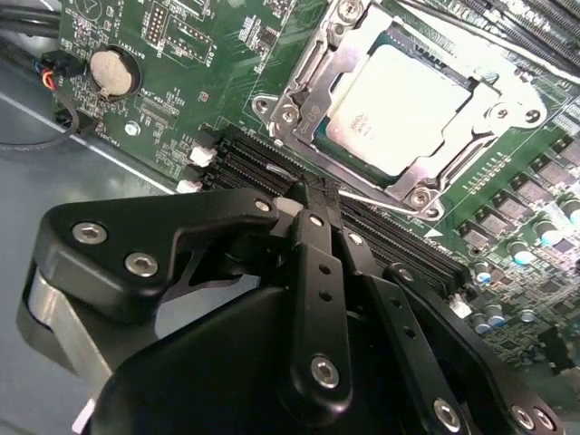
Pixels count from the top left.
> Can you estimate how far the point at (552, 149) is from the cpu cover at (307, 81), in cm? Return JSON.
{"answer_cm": 10.2}
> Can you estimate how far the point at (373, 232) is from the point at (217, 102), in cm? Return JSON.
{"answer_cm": 9.8}
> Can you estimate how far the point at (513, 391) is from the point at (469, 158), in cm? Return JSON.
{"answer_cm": 9.5}
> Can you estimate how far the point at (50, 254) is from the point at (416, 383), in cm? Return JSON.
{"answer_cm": 7.3}
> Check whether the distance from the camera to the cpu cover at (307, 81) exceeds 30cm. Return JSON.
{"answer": false}
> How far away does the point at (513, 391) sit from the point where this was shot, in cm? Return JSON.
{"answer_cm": 8.4}
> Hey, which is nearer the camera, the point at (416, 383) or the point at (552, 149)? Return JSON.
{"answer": "point at (416, 383)"}
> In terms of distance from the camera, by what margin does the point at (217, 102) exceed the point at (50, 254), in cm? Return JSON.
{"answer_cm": 9.9}
